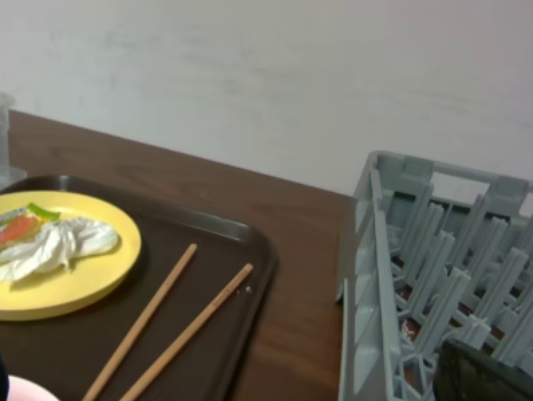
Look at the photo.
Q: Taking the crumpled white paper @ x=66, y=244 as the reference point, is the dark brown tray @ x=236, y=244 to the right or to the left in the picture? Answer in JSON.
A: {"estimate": "right"}
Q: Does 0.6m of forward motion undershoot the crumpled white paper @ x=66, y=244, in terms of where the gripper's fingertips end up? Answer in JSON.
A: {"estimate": false}
